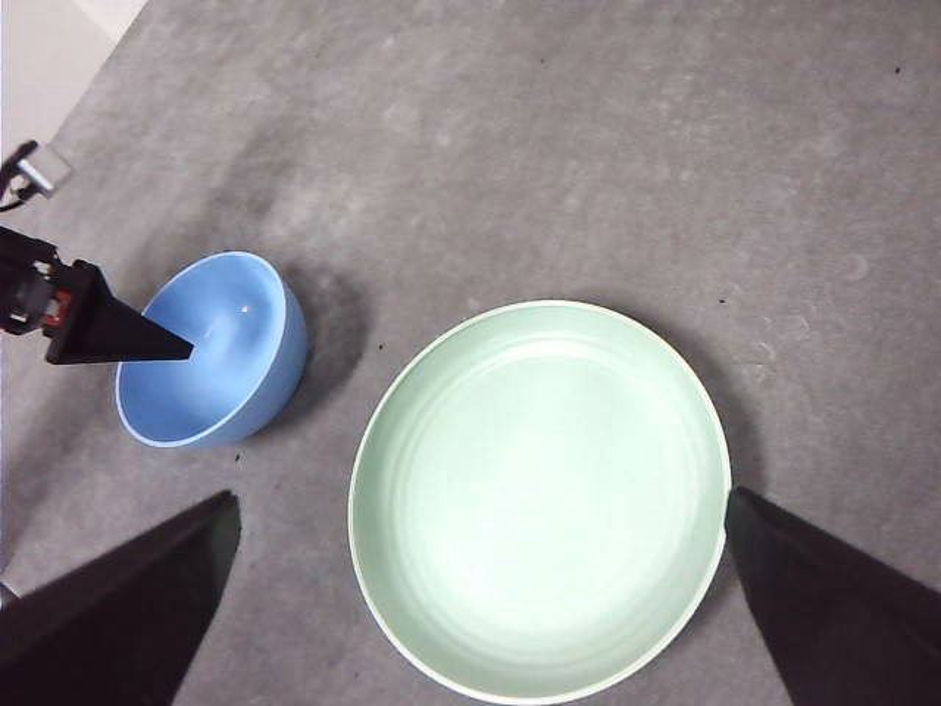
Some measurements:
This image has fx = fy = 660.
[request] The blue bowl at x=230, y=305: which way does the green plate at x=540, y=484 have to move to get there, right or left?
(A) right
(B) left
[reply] (B) left
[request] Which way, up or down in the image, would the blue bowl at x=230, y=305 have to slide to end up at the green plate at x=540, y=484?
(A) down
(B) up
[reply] (A) down
